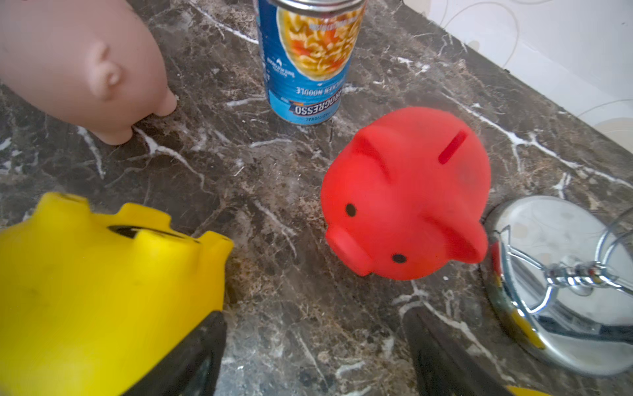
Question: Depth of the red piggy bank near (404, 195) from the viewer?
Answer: The red piggy bank near (404, 195) sits about 11.3 cm away.

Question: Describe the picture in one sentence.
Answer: Red, yellow and pink piggy banks sit on a dark marbled surface with a Progresso soup can and a round metal-and-glass item, with dark gripper tips at the bottom edge.

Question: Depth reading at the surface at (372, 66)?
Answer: The surface at (372, 66) sits about 27.7 cm away.

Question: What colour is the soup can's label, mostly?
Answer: Mostly blue

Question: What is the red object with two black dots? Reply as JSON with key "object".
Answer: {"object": "piggy bank"}

